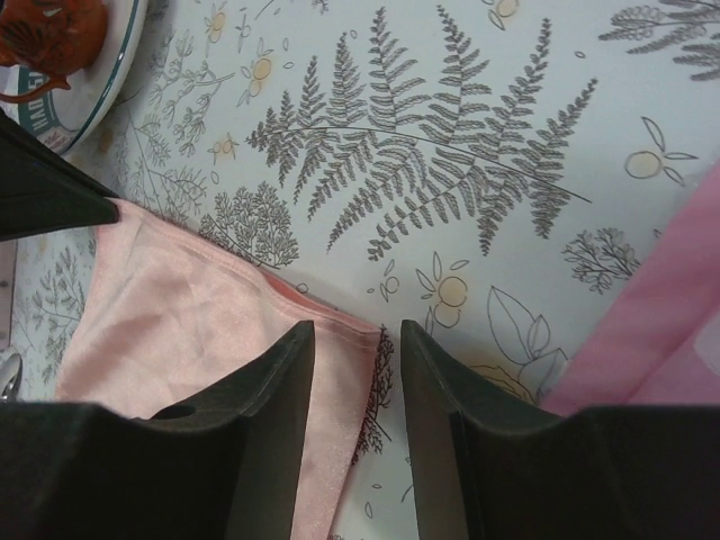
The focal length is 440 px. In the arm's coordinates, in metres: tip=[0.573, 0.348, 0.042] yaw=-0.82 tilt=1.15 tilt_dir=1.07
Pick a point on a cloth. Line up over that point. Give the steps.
Cloth: at (181, 312)
Spot straight below the gripper: (385, 333)
Offset right in the image ≈ -0.126 m
Offset up in the image ≈ 0.014 m
Image right, in the arm's axes = (cos(yaw), sin(yaw)) = (cos(-0.82), sin(-0.82)) = (0.682, -0.731)
Image up, in the arm's axes = (-sin(yaw), cos(yaw)) = (0.731, 0.682)
Move = offset right × image right + offset up × image up = -0.126 × (0.682, -0.731) + 0.014 × (0.731, 0.682) = (-0.076, 0.102) m
New position = tip + move = (0.573, 0.348) + (-0.076, 0.102) = (0.497, 0.450) m
Length of the move = √((-0.076)² + 0.102²) = 0.127 m
Lined up before moving (within 0.02 m)? 0.127 ≥ 0.02, so no
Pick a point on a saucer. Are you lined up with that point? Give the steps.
Saucer: at (61, 117)
Spot straight below the gripper: (385, 333)
Offset right in the image ≈ -0.295 m
Offset up in the image ≈ 0.177 m
Image right, in the arm's axes = (cos(yaw), sin(yaw)) = (cos(-0.82), sin(-0.82)) = (0.682, -0.731)
Image up, in the arm's axes = (-sin(yaw), cos(yaw)) = (0.731, 0.682)
Move = offset right × image right + offset up × image up = -0.295 × (0.682, -0.731) + 0.177 × (0.731, 0.682) = (-0.072, 0.336) m
New position = tip + move = (0.573, 0.348) + (-0.072, 0.336) = (0.501, 0.684) m
Length of the move = √((-0.072)² + 0.336²) = 0.344 m
Lined up (within 0.02 m)? 0.344 ≥ 0.02, so no
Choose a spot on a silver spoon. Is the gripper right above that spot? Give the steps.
Silver spoon: at (11, 370)
Spot straight below the gripper: (385, 333)
Offset right in the image ≈ -0.378 m
Offset up in the image ≈ -0.024 m
Image right, in the arm's axes = (cos(yaw), sin(yaw)) = (cos(-0.82), sin(-0.82)) = (0.682, -0.731)
Image up, in the arm's axes = (-sin(yaw), cos(yaw)) = (0.731, 0.682)
Move = offset right × image right + offset up × image up = -0.378 × (0.682, -0.731) + (-0.024) × (0.731, 0.682) = (-0.275, 0.260) m
New position = tip + move = (0.573, 0.348) + (-0.275, 0.260) = (0.298, 0.608) m
Length of the move = √((-0.275)² + 0.260²) = 0.378 m
Lined up (within 0.02 m)? 0.378 ≥ 0.02, so no
